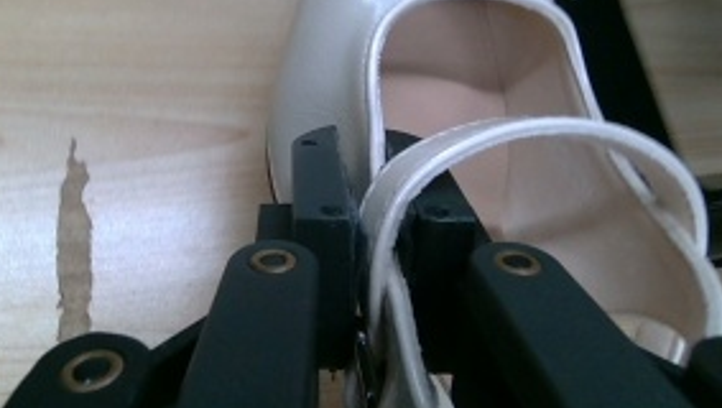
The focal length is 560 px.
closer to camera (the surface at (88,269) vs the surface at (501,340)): the surface at (501,340)
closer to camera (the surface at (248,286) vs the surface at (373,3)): the surface at (248,286)
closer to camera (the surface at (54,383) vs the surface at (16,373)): the surface at (54,383)
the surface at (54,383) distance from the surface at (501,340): 5.0 cm
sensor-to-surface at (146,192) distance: 16.0 cm
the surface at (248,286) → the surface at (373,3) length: 8.6 cm
